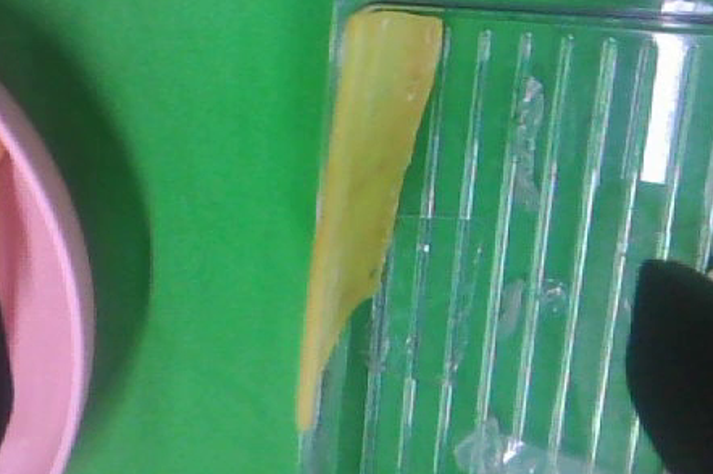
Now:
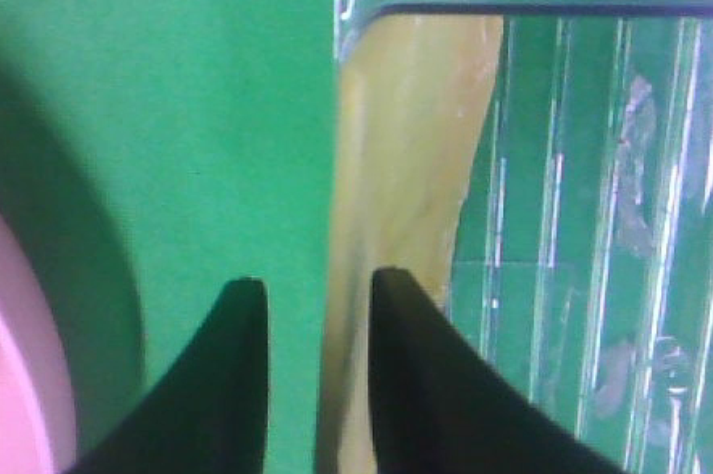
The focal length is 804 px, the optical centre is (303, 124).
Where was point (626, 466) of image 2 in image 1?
[520, 376]
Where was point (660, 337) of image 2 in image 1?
[545, 278]
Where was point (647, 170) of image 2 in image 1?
[537, 147]
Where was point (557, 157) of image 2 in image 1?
[475, 136]
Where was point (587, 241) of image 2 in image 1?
[495, 200]
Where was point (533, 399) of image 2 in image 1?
[452, 322]
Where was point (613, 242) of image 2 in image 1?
[513, 201]
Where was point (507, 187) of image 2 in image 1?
[439, 158]
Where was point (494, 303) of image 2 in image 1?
[425, 248]
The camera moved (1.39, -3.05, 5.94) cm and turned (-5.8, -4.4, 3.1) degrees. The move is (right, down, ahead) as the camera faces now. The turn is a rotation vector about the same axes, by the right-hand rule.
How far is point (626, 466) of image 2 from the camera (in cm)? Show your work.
In image 1: (520, 376)
Lens distortion: small
Without the rotation = (520, 376) rotated by (5.8, 4.4, -3.1) degrees = (593, 280)
Parallax in y = 280 - 466 = -186 px
Pixels from centre = 280 - 124 = 156 px
Depth = (focal length · move down - pixels from centre · move ahead) / parallax = (804 · (-3.05) - 156 · 5.94) / (-186) = (-2452.2 - 926.64) / (-186) = -3378.84 / (-186) = 18.2 cm
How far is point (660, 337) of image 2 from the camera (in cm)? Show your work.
In image 1: (545, 278)
Lens distortion: small
Without the rotation = (545, 278) rotated by (5.8, 4.4, -3.1) degrees = (616, 183)
Parallax in y = 183 - 337 = -154 px
Pixels from centre = 183 - 124 = 59 px
Depth = (focal length · move down - pixels from centre · move ahead) / parallax = (804 · (-3.05) - 59 · 5.94) / (-154) = (-2452.2 - 350.46) / (-154) = -2802.66 / (-154) = 18.2 cm
